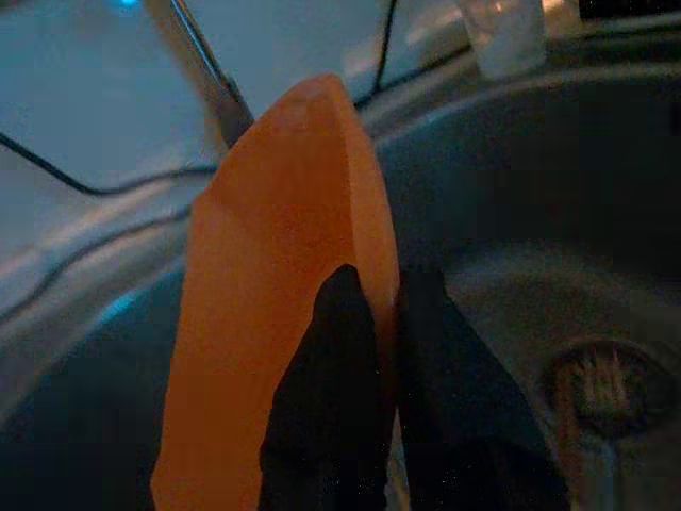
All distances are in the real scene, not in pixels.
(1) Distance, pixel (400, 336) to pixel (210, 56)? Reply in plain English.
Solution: 32.9 cm or so.
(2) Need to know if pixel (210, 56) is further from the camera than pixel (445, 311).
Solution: yes
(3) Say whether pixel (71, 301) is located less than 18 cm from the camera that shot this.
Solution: no
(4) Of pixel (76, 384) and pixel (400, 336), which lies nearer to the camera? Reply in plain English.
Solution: Pixel (400, 336), I think.
